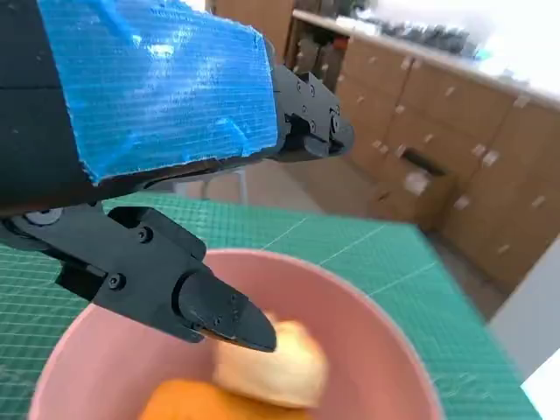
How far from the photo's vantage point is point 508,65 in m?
1.85

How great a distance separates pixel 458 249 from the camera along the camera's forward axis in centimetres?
174.2

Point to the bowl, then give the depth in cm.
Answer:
(367, 324), 23.3 cm

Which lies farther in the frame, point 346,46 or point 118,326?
point 346,46

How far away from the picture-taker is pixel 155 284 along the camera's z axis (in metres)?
0.09

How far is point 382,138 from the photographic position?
2146mm

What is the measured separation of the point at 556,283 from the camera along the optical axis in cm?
77.6

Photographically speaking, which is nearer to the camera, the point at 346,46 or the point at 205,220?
the point at 205,220

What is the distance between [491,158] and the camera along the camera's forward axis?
5.150ft

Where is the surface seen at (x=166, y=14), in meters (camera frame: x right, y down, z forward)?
(-0.020, -0.036, 0.062)

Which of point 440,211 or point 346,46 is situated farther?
point 346,46

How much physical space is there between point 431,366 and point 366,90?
2.20 m

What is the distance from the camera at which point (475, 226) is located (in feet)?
5.42

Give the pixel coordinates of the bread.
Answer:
(272, 360)

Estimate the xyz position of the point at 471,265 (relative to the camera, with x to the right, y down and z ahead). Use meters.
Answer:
(0.937, 0.260, 1.660)

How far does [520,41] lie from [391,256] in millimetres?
2006

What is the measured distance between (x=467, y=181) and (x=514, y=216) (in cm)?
27.1

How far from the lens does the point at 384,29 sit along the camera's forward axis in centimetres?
243.8

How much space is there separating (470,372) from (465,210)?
5.153 ft
